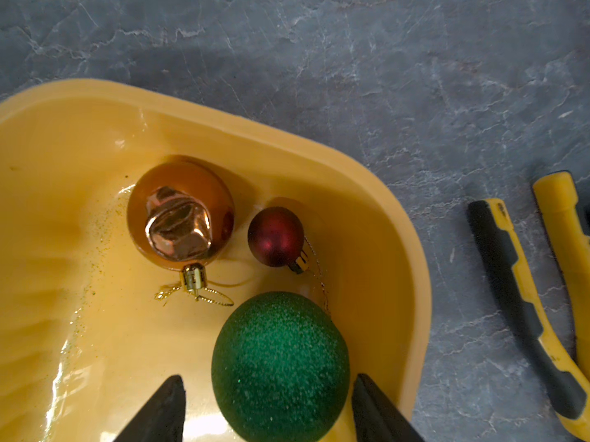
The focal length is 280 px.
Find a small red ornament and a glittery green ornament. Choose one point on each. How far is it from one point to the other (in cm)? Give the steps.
Small red ornament: pixel (275, 236), depth ≈ 12.3 cm
Glittery green ornament: pixel (281, 370), depth ≈ 9.2 cm
Gap in the image plane ≈ 4.2 cm
Depth gap = 12.3 − 9.2 = 3.1 cm
Distance = √(gap in the image plane² + depth gap²) = √(4.2² + 3.1²) = 5.2 cm
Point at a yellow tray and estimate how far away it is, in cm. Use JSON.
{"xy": [33, 344], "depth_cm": 13.0}
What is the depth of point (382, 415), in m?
0.07
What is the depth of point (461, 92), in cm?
15.6
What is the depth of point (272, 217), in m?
0.12
